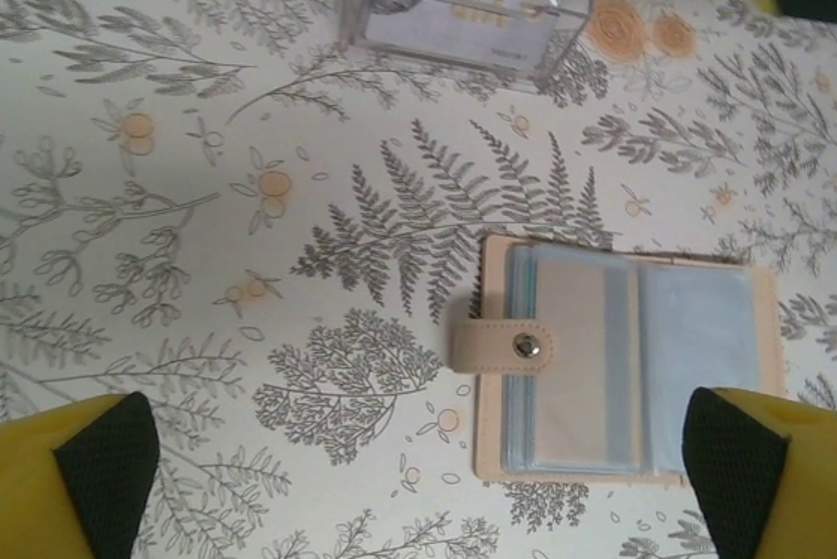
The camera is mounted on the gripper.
Operator: which way from the metal snap are the jaws in the image, right or left?
Robot: left
Operator: To back off from the card holder near (590, 412), should the gripper slide right or left?
Robot: left
